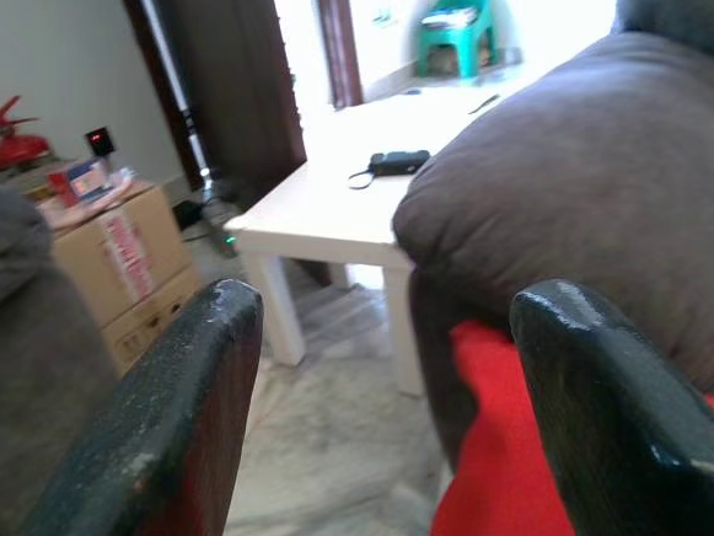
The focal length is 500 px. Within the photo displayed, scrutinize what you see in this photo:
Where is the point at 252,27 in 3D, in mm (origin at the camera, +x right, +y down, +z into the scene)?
(-210, -482, 994)

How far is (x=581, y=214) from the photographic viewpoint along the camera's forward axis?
1.138ft

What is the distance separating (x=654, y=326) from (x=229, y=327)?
1.096 feet

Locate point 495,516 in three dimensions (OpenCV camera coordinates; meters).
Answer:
(0.095, 0.171, 0.340)

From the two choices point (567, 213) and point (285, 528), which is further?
point (285, 528)

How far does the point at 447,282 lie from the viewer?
0.40 meters

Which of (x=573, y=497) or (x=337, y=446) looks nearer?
(x=573, y=497)

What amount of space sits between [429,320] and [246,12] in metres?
0.82

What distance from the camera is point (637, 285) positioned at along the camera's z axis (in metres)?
0.33

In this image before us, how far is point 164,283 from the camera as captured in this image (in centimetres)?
94.2

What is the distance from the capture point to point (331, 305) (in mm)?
1186

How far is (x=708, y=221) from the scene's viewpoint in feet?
1.23

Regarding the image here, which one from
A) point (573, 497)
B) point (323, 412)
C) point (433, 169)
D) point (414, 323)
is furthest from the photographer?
point (323, 412)

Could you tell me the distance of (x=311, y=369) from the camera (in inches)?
40.43

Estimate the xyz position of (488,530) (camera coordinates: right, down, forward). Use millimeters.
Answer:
(91, 183, 343)

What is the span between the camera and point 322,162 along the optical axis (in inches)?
41.12

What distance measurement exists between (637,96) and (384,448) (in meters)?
0.65

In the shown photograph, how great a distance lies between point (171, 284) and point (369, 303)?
448mm

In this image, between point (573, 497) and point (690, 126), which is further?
point (690, 126)

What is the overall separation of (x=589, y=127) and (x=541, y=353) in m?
0.39

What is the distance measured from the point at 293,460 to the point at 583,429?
866 millimetres

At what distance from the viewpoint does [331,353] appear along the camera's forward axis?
1058 millimetres

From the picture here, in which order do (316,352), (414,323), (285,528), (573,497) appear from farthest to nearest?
1. (316,352)
2. (285,528)
3. (414,323)
4. (573,497)
